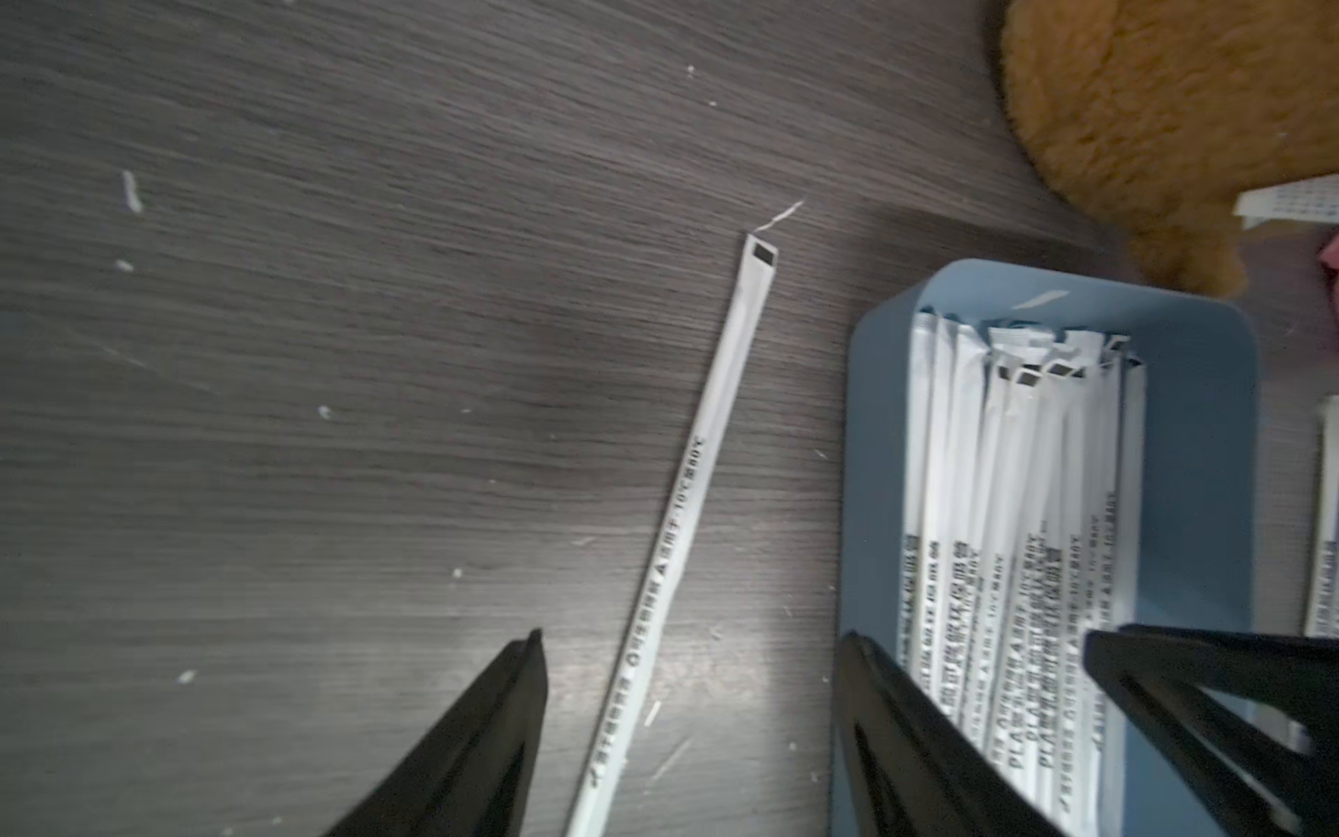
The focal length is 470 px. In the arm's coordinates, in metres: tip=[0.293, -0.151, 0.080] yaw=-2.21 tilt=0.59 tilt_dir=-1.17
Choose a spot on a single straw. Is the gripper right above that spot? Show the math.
Single straw: at (680, 523)
Spot straight below the gripper: (617, 571)
Offset right in the picture ≈ 0.022 m
Offset up in the picture ≈ 0.014 m
Picture right, in the arm's axes = (cos(yaw), sin(yaw)) = (cos(-2.21), sin(-2.21)) = (-0.597, -0.803)
Picture up, in the arm's axes = (-sin(yaw), cos(yaw)) = (0.803, -0.597)
Move = offset right * picture right + offset up * picture up = 0.022 * (-0.597, -0.803) + 0.014 * (0.803, -0.597) = (-0.002, -0.026) m
Goal = tip + move = (0.293, -0.151) + (-0.002, -0.026) = (0.291, -0.177) m
Distance to move = sqrt((-0.002)^2 + (-0.026)^2) = 0.026 m
Lined up (within 0.02 m)? 0.026 >= 0.02, so no
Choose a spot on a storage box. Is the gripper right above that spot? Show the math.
Storage box: at (1194, 471)
Spot straight below the gripper: (617, 571)
Offset right in the picture ≈ 0.256 m
Offset up in the picture ≈ 0.025 m
Picture right, in the arm's axes = (cos(yaw), sin(yaw)) = (cos(-2.21), sin(-2.21)) = (-0.597, -0.803)
Picture up, in the arm's axes = (-sin(yaw), cos(yaw)) = (0.803, -0.597)
Move = offset right * picture right + offset up * picture up = 0.256 * (-0.597, -0.803) + 0.025 * (0.803, -0.597) = (-0.133, -0.220) m
Goal = tip + move = (0.293, -0.151) + (-0.133, -0.220) = (0.160, -0.371) m
Distance to move = sqrt((-0.133)^2 + (-0.220)^2) = 0.257 m
Lined up (within 0.02 m)? 0.257 >= 0.02, so no
